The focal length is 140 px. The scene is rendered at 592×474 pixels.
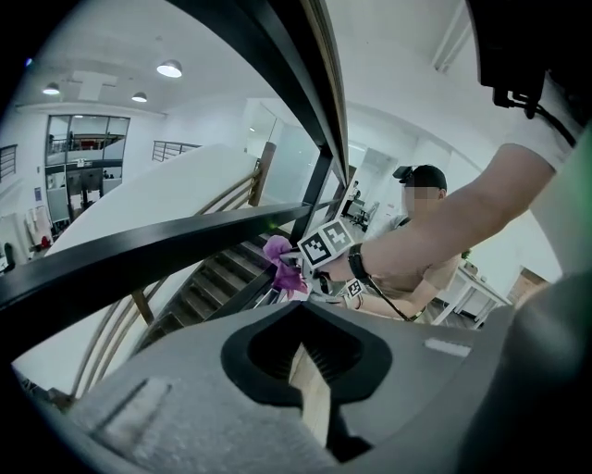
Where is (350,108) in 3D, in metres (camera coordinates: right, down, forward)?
(0.756, -1.767, 1.541)

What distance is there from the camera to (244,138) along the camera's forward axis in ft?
8.673

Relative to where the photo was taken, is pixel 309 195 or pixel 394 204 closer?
pixel 309 195

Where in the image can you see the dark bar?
(139, 255)

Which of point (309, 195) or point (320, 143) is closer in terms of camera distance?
point (320, 143)

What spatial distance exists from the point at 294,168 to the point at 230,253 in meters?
3.045

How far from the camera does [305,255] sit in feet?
0.950

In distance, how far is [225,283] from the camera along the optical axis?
1717 millimetres

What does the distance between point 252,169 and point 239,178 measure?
0.297 meters

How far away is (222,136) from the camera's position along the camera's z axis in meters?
2.564

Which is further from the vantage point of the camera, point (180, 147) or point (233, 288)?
point (180, 147)

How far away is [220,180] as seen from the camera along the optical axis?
5.436ft

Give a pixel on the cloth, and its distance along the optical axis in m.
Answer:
(280, 262), 0.388 m

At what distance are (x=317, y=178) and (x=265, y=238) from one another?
1823 mm

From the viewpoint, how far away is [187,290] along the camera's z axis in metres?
1.535

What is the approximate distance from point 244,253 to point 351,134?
3403 mm

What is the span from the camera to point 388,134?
1998 millimetres

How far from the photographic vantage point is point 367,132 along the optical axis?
2339mm

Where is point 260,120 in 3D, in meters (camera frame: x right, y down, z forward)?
(-1.021, -3.094, 3.212)
